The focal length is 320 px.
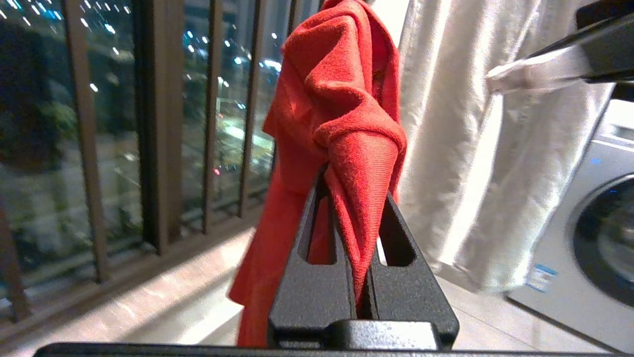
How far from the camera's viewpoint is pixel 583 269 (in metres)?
1.131

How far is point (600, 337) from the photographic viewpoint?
116.0 cm

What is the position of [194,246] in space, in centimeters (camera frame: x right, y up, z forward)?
(-30.5, -15.9, 79.2)

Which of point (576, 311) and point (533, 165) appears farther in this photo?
point (576, 311)

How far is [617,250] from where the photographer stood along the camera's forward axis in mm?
1080

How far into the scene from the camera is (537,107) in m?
0.589

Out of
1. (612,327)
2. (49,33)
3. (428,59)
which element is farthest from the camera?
(612,327)

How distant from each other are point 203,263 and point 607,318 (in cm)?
139.3

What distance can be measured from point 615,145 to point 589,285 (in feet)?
1.651

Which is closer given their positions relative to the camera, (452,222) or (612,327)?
(452,222)

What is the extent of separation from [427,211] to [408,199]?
0.054m

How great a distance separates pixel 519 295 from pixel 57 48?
154.9 cm

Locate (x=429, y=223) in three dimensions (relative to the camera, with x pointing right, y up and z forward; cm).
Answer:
(26.2, -9.7, 75.0)

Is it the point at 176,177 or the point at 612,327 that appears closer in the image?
the point at 176,177

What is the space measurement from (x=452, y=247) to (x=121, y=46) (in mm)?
796

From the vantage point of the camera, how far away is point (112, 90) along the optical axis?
58.5cm

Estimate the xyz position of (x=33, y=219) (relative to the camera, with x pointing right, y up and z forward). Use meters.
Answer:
(-0.491, -0.065, 0.549)

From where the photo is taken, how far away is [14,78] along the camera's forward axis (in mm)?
467

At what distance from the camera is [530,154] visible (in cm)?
60.4

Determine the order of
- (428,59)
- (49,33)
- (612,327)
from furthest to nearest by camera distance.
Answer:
(612,327) → (428,59) → (49,33)

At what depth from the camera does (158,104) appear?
2.009ft

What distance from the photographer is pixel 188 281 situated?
0.742 m

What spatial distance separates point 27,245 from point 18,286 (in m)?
0.069
